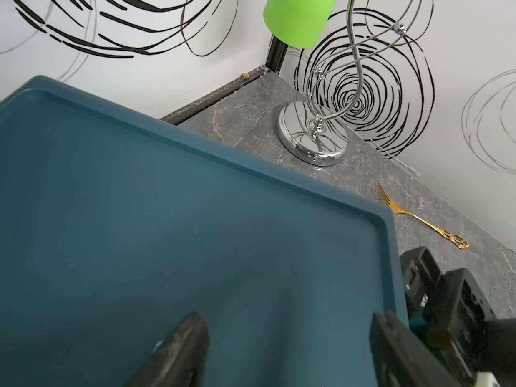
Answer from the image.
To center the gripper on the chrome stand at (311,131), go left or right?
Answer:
right
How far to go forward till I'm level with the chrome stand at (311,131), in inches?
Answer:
approximately 17.1 in
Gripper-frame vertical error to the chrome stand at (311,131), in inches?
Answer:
3.8 in down
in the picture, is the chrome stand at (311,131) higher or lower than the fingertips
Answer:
higher
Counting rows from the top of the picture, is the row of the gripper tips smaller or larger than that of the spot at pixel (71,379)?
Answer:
smaller
